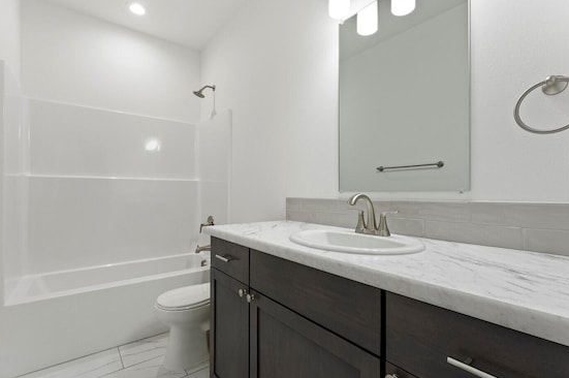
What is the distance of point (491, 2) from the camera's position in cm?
93

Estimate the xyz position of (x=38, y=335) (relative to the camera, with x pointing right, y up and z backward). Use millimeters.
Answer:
(-1490, -884, -1680)

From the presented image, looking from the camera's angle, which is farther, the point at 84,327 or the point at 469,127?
the point at 84,327

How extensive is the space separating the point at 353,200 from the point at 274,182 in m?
0.87

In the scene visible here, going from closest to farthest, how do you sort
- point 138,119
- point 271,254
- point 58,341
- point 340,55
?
1. point 271,254
2. point 340,55
3. point 58,341
4. point 138,119

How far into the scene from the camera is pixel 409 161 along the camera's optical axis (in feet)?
3.79

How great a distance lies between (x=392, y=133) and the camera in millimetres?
1218

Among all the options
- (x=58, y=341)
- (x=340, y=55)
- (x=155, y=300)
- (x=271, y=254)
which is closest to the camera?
(x=271, y=254)

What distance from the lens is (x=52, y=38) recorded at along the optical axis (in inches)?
89.1

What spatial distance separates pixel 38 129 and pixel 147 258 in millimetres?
1401

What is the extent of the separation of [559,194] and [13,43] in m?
3.08

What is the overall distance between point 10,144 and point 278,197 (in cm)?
178

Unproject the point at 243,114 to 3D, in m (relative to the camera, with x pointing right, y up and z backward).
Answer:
(-0.33, 0.61, -2.23)

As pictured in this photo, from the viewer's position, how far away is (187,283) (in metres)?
2.27

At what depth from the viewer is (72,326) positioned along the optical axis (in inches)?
70.4

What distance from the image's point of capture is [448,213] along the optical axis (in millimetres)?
1005

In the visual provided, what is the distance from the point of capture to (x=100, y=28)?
8.11 feet

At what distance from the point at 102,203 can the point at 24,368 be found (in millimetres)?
1252

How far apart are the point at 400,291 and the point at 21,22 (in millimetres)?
3155

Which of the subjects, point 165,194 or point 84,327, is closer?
point 84,327

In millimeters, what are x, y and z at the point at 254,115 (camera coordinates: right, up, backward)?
(-226, 559, -2085)

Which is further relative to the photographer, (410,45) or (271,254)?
(410,45)

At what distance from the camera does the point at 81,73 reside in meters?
2.40
